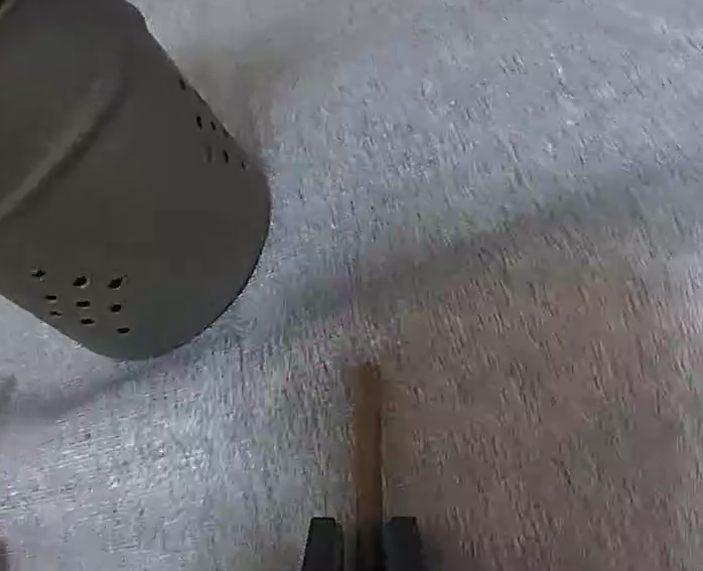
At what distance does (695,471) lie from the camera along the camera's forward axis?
0.112 metres

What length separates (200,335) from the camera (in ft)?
0.550

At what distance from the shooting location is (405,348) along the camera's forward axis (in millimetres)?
146

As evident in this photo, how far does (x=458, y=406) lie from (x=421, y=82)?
106 mm

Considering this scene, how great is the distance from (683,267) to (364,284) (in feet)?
0.262

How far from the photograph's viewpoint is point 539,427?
0.128 metres

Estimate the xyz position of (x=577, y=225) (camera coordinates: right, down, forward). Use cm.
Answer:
(5.6, -1.6, 14.7)

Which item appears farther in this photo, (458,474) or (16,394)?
(16,394)

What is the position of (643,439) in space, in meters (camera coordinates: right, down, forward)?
(0.063, 0.031, 0.119)

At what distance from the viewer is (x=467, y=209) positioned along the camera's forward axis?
6.31 inches

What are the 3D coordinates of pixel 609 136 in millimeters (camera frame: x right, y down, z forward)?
(70, -43, 157)

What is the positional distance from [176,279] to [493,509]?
0.095m

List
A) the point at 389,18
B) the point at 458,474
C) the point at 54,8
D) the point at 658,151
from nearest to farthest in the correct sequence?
the point at 54,8
the point at 458,474
the point at 658,151
the point at 389,18

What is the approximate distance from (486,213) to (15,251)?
11.5 centimetres

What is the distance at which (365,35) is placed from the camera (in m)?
0.209

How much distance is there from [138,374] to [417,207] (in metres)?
0.091

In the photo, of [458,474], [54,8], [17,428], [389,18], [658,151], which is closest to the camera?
[54,8]

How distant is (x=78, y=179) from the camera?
0.402 ft

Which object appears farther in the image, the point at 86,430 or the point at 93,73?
the point at 86,430

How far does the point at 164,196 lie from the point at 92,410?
70 mm

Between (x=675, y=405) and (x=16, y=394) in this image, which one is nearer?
(x=675, y=405)

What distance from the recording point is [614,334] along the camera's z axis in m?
0.131

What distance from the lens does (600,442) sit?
0.400ft
